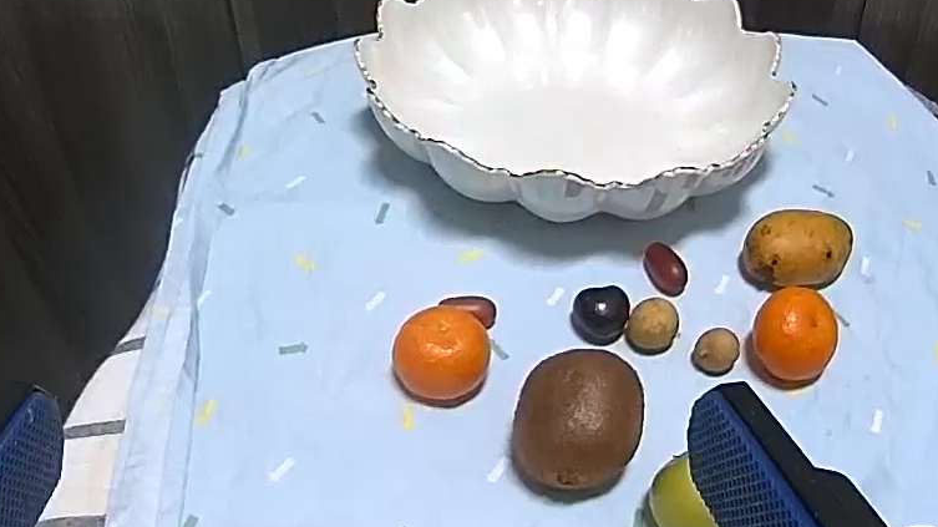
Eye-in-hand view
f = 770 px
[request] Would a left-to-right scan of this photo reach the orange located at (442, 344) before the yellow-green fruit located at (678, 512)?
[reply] Yes
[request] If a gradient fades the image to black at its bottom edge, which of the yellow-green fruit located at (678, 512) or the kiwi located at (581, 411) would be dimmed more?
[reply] The yellow-green fruit
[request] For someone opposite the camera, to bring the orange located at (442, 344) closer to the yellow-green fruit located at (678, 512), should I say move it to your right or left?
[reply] Left
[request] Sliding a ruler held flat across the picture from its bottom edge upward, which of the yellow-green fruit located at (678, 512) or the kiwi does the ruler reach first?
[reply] The yellow-green fruit
